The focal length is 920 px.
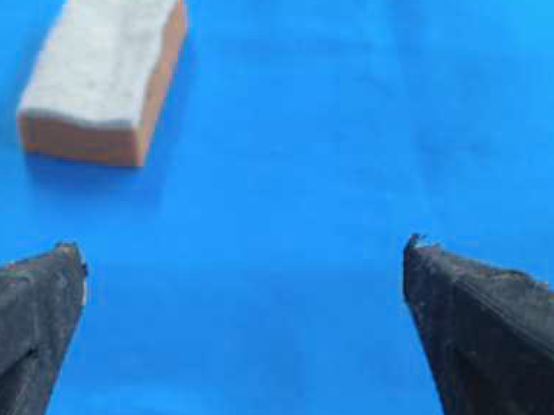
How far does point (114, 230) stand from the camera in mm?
389

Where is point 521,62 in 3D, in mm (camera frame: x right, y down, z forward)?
(125, -74, 479)

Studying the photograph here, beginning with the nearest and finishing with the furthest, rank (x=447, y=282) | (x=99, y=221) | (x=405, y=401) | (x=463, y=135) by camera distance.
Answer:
(x=447, y=282)
(x=405, y=401)
(x=99, y=221)
(x=463, y=135)

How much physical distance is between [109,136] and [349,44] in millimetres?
147

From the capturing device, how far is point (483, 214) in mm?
407

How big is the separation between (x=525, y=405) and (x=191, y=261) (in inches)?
10.97

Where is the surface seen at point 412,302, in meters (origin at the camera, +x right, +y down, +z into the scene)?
(0.023, 0.017, 0.160)

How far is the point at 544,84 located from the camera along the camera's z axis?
0.468 metres

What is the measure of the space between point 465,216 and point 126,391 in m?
0.166

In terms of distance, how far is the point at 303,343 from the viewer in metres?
0.359

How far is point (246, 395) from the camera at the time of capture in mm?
342

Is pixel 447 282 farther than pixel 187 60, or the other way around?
pixel 187 60

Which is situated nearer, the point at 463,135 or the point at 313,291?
the point at 313,291

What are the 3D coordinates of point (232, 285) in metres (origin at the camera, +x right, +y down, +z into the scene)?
(-0.018, 0.032, 0.375)

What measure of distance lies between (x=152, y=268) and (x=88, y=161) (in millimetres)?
67

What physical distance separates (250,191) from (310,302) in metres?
0.064

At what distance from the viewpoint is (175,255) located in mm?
384

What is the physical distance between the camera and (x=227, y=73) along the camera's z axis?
46.1 centimetres

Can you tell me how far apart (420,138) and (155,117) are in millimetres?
125

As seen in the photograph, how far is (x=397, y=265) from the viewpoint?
387 millimetres

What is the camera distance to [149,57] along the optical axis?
420mm

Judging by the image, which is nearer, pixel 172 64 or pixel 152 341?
pixel 152 341

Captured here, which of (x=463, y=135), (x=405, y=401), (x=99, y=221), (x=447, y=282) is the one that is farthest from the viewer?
(x=463, y=135)
